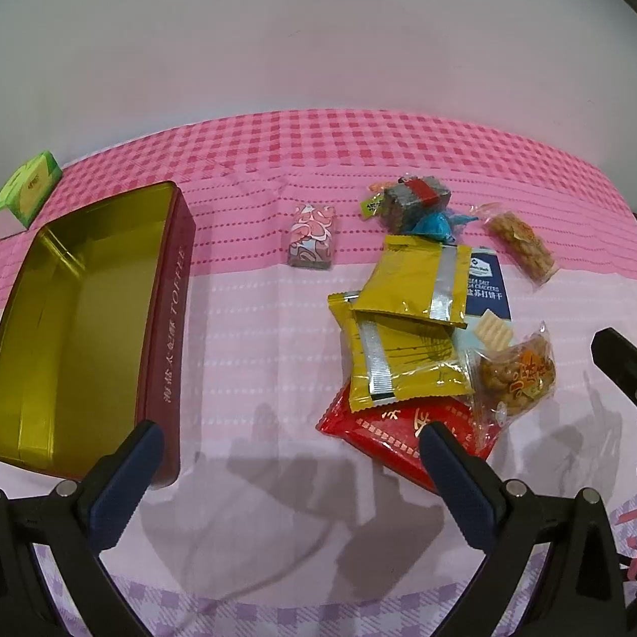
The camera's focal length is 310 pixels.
open gripper how much for the small pink packet at pixel column 311, row 230? (Unit: centimetres)
=> 3.2 cm
I'd like to know the distance between the grey snack at pixel column 401, row 212 and the small pink packet at pixel column 311, row 230. (Unit: centimetres)
=> 7.3 cm
Camera-wise, the yellow packet at pixel column 418, row 278 or the grey snack at pixel column 401, row 212, which is closer?
=> The yellow packet
